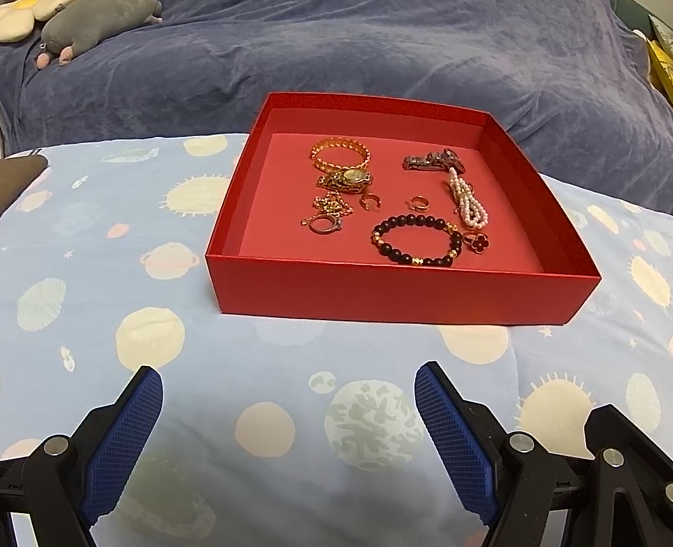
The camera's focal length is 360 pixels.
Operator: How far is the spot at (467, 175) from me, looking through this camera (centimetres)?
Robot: Estimated at 34 cm.
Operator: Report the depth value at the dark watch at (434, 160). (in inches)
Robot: Its depth is about 13 in.
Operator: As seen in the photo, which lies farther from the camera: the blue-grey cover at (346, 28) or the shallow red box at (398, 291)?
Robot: The blue-grey cover is the farther one.
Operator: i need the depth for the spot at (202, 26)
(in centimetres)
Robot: 78 cm.
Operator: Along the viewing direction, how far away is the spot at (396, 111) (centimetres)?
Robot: The camera is 35 cm from the spot at (396, 111).
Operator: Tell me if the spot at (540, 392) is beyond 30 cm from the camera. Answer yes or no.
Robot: no
